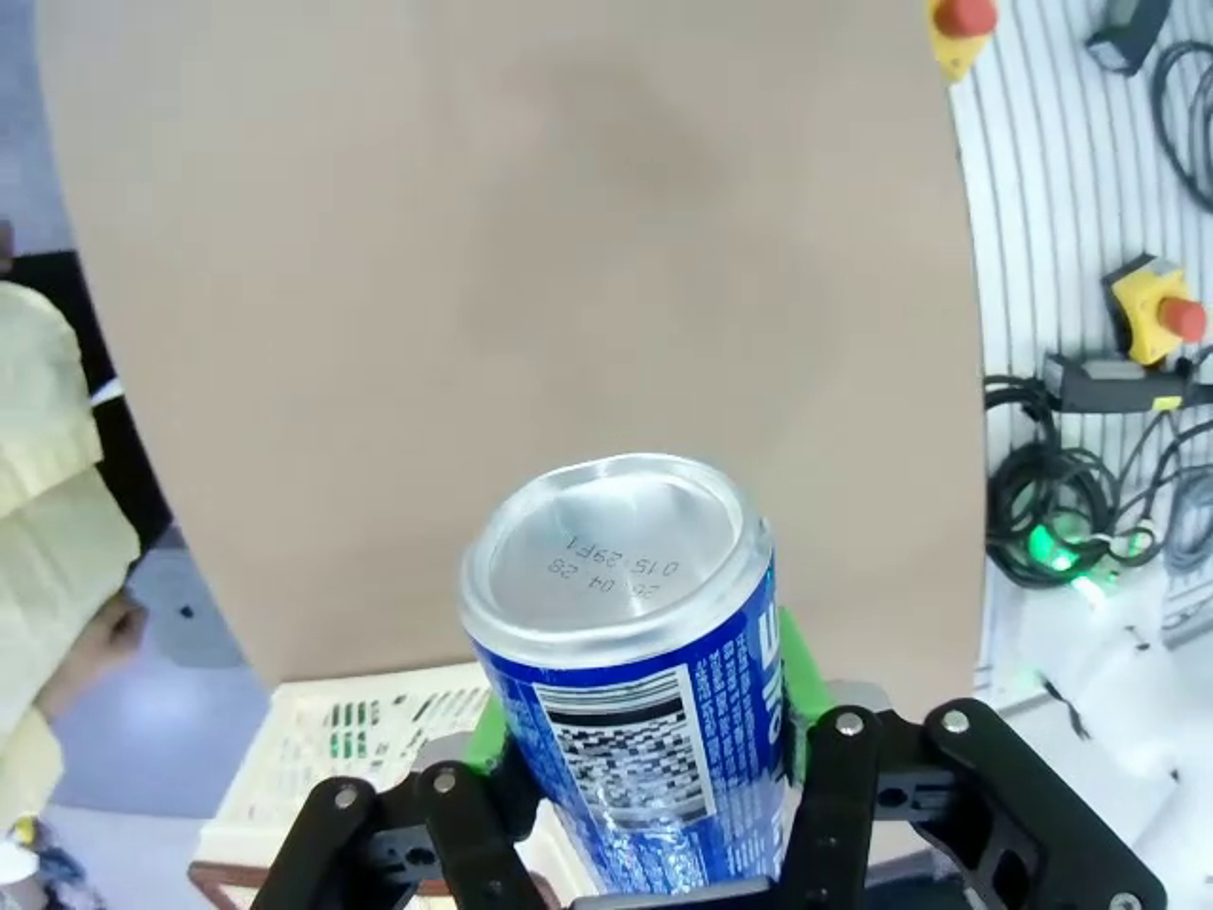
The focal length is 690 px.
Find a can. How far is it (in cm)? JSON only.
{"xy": [620, 620], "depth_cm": 9.2}
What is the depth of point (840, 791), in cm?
8.5
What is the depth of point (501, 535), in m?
0.11
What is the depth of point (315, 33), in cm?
33.2
